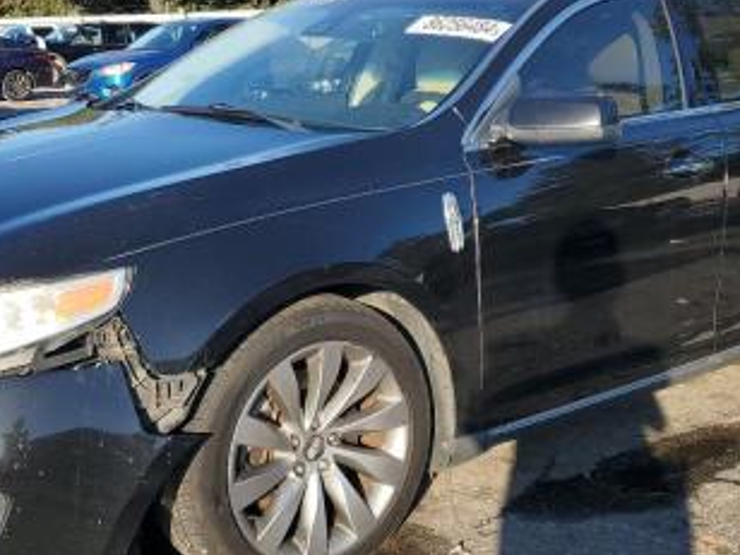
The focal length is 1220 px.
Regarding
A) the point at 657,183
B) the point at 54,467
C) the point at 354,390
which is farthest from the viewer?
the point at 657,183

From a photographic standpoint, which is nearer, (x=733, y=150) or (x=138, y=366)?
(x=138, y=366)

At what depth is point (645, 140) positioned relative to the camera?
3.90 meters

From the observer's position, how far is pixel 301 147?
329 cm

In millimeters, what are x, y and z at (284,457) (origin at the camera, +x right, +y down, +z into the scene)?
(-216, 457, 3087)

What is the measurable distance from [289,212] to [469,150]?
2.14 feet

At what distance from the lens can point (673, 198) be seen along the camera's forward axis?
396cm

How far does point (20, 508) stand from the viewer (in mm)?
2634

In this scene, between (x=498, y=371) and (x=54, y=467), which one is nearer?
(x=54, y=467)

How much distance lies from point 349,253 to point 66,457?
0.89 meters

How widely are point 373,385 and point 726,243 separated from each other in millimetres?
1583

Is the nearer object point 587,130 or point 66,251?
point 66,251

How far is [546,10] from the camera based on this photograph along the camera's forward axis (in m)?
3.82

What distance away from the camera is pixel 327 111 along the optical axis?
146 inches

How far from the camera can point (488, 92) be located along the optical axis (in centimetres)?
355

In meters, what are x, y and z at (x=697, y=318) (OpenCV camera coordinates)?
(1.11, 0.14, 4.15)

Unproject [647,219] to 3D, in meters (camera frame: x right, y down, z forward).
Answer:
(0.88, -0.18, 3.88)

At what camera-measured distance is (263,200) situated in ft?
9.96

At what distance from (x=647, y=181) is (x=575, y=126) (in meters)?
0.54

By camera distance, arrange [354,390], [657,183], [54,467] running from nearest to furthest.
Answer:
[54,467] < [354,390] < [657,183]

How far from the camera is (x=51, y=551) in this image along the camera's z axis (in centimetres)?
268

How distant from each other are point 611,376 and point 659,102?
92 cm

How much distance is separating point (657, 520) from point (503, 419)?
1.96 ft
